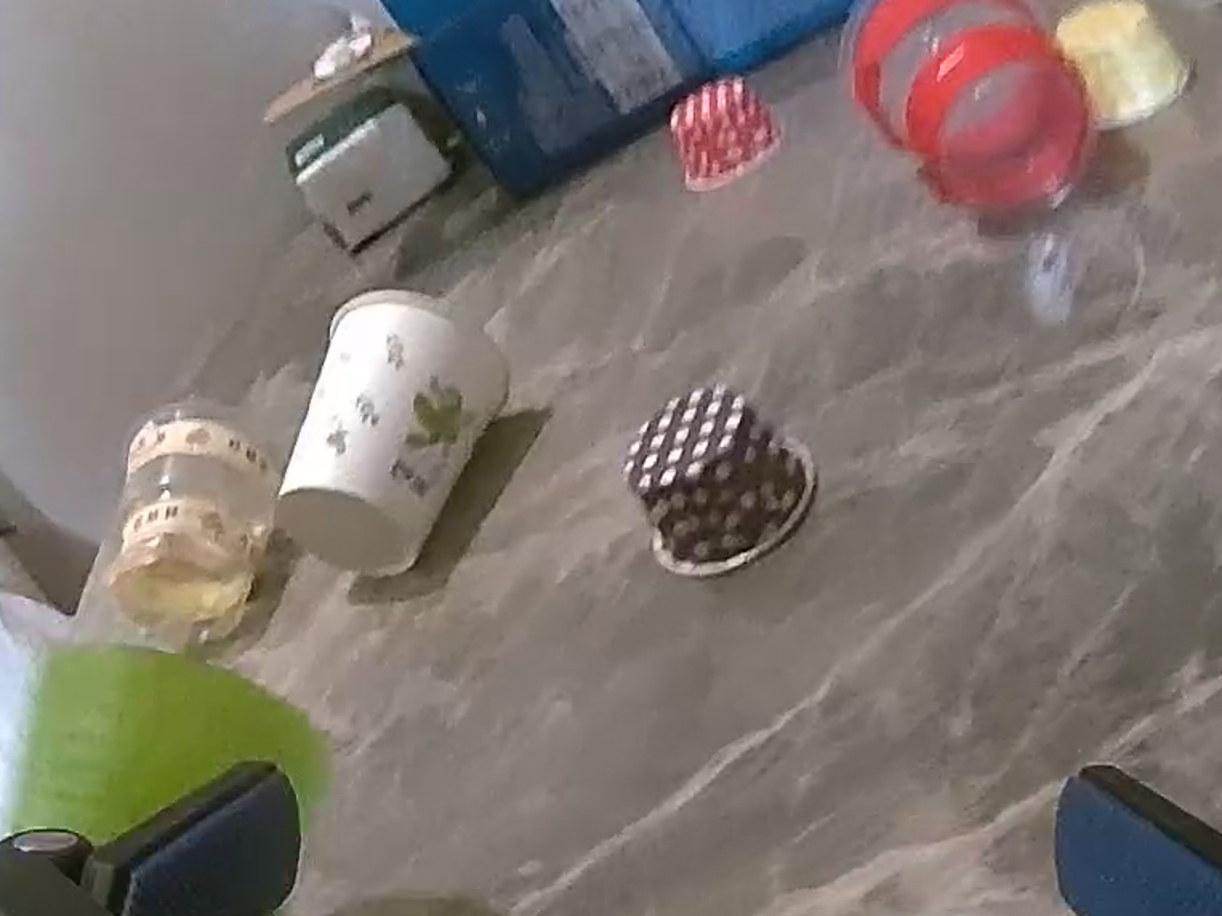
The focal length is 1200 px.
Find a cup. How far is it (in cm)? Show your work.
Location: (414, 381)
Endpoints: (354, 568), (437, 303)
Size in pixels = sqrt((437 - 354)**2 + (568 - 303)**2) = 278 px
Physical size ~ 9.4 cm
Depth = focal length * physical size / size in pixels = 1200 * 9.4 / 278 = 40.6 cm
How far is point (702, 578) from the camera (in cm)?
31.2
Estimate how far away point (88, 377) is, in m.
0.874
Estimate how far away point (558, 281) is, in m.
0.505
